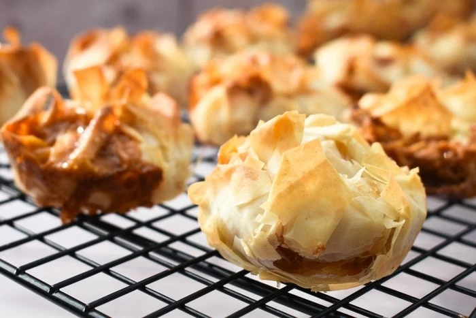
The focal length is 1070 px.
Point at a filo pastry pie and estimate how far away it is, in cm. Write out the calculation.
Position in the image: (311, 203)
Edges: (190, 187), (423, 220)
Apparent span = sqrt((423 - 190)^2 + (220 - 187)^2) = 235 px
Actual span ≈ 7.4 cm
Depth = focal length * actual span / apparent span = 1070 * 7.4 / 235 = 33.7 cm
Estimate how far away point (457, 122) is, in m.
0.440
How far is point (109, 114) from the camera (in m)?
0.400
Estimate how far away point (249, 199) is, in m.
0.337
